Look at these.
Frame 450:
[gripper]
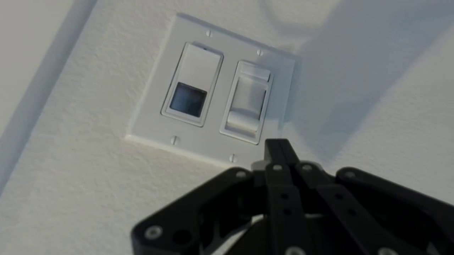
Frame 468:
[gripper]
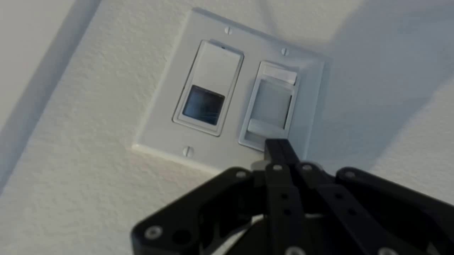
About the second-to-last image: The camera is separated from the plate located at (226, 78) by 0.22 metres.
